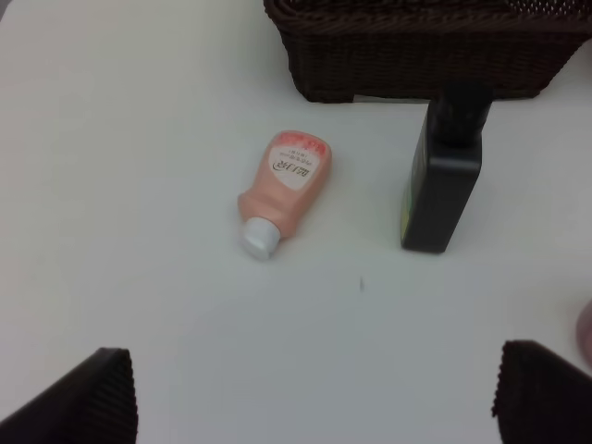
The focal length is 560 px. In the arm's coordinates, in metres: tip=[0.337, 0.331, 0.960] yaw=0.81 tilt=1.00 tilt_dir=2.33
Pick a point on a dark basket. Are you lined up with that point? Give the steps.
Dark basket: at (379, 48)
Spot straight below the gripper: below the picture
Error right in the picture ~ 0.078 m
Error up in the picture ~ 0.340 m
Picture right, in the arm's axes = (cos(yaw), sin(yaw)) = (cos(0.81), sin(0.81)) = (0.689, 0.724)
Picture up, in the arm's axes = (-sin(yaw), cos(yaw)) = (-0.724, 0.689)
Move = error right * picture right + error up * picture up = 0.078 * (0.689, 0.724) + 0.340 * (-0.724, 0.689) = (-0.192, 0.291) m
New position = tip + move = (0.337, 0.331) + (-0.192, 0.291) = (0.145, 0.622) m
Length of the move = sqrt((-0.192)**2 + 0.291**2) = 0.349 m
Lined up (within 0.02 m)? 0.349 >= 0.02, so no
